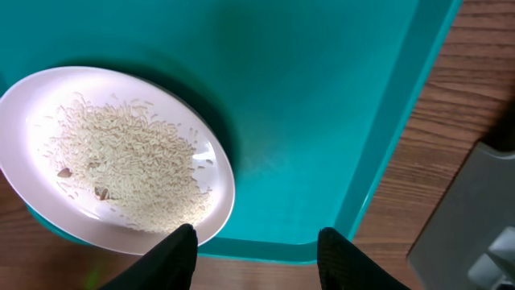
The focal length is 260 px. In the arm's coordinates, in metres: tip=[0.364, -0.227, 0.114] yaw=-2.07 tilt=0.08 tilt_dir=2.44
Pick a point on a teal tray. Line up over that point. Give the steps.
Teal tray: pixel (299, 72)
Where the gripper would land: (260, 110)
Error right in the image ≈ 0.028 m
Error up in the image ≈ 0.029 m
Image right, in the arm's axes = (cos(yaw), sin(yaw)) = (cos(-2.07), sin(-2.07)) = (-0.479, -0.878)
Image up, in the arm's axes = (-sin(yaw), cos(yaw)) = (0.878, -0.479)
Move = error right · image right + error up · image up = 0.028 · (-0.479, -0.878) + 0.029 · (0.878, -0.479) = (0.012, -0.038) m
New position = tip + move = (0.364, -0.227) + (0.012, -0.038) = (0.376, -0.265) m
Distance to move = √(0.012² + (-0.038)²) = 0.040 m
Lined up already (within 0.02 m)? 0.040 ≥ 0.02, so no
